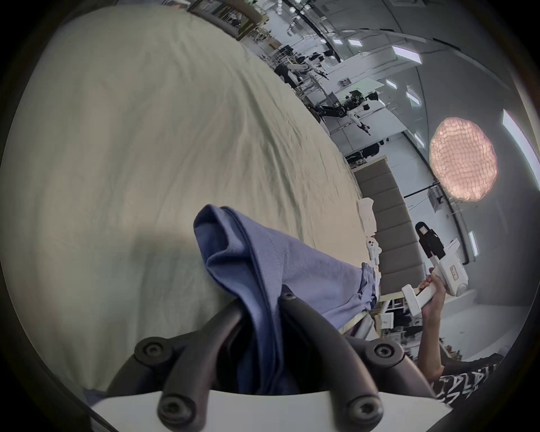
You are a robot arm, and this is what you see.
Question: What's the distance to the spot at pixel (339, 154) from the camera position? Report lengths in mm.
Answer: 1088 mm

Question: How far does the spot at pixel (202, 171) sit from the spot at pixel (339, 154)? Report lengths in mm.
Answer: 1178 mm

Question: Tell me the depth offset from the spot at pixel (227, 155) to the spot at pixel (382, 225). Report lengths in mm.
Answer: 837 mm

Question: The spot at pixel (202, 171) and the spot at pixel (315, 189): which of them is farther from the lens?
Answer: the spot at pixel (315, 189)

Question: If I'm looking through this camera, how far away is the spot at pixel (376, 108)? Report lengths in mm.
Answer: 2557 mm

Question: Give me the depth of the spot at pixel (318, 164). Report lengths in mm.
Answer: 523 mm

